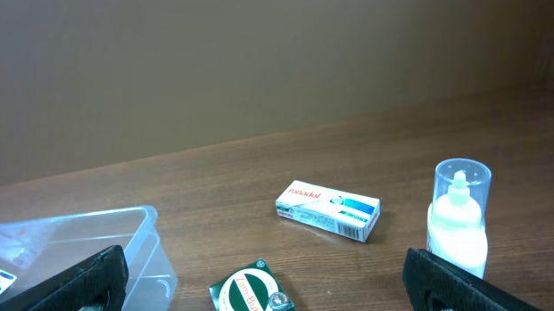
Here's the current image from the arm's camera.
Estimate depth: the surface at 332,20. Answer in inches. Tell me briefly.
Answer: Approximately 20.7 inches.
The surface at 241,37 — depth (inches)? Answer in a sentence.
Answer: Its depth is about 21.2 inches.
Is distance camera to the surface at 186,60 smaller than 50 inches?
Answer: Yes
